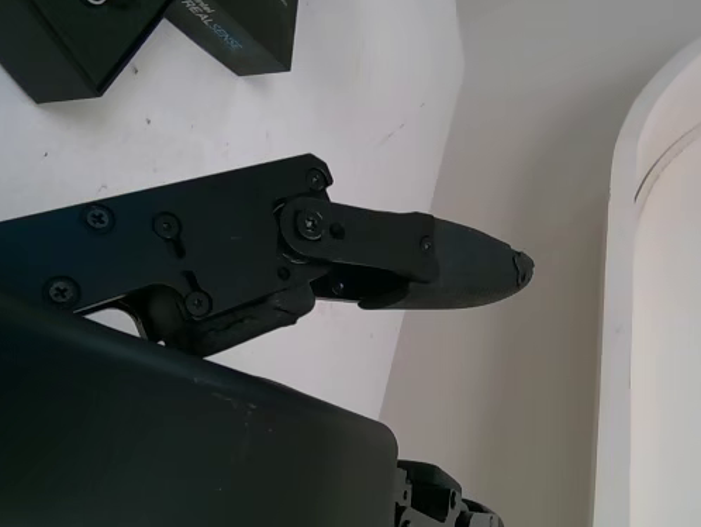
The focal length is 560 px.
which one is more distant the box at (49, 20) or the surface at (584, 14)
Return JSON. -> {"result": "surface at (584, 14)"}
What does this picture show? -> A black mechanical finger with screws and a pointed tip extends over a white surface, with dark boxes at the top left and a pale curved-edged shape at the right.
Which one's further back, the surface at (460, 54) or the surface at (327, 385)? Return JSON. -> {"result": "surface at (460, 54)"}
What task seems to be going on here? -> No clear task; nothing is being gripped
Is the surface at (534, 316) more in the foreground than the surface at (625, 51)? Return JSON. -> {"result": true}
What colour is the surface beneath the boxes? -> The surface is white.
